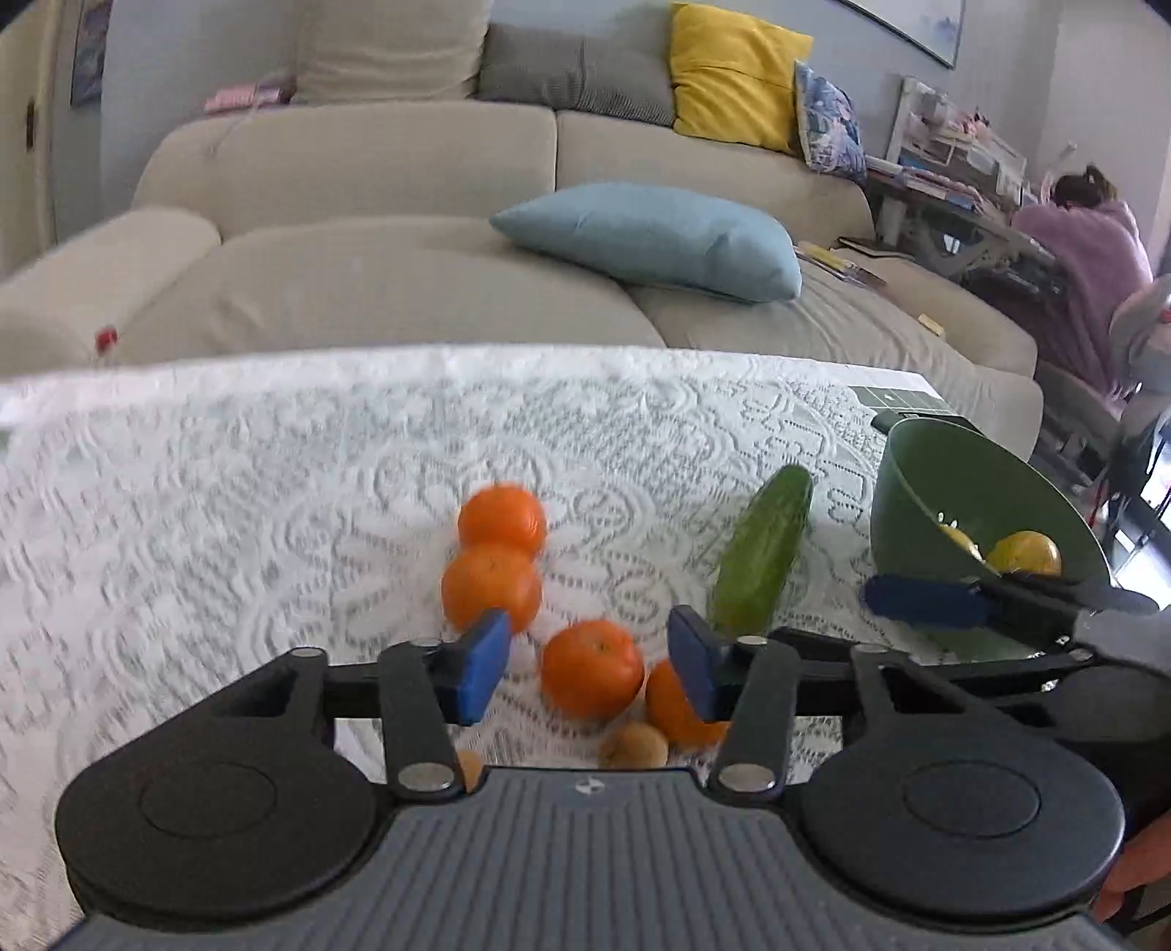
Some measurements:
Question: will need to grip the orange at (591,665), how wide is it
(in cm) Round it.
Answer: 4 cm

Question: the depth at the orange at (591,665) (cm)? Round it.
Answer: 21 cm

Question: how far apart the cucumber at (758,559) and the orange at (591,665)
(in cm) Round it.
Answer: 11 cm

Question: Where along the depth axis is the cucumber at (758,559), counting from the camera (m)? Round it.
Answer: 0.28 m

